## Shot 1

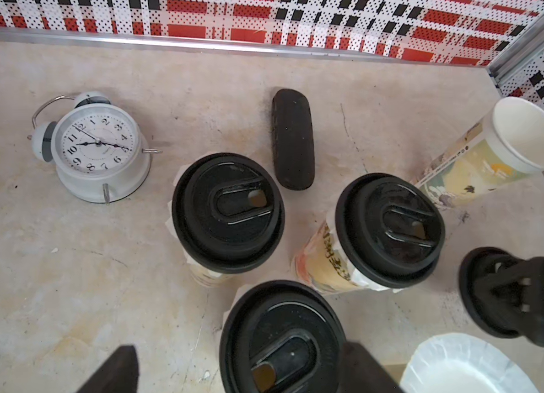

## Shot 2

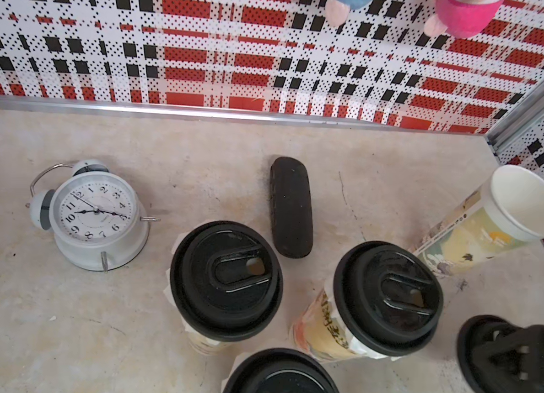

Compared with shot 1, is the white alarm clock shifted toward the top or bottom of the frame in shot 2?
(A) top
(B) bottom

(B)

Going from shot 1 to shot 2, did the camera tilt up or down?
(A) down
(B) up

(B)

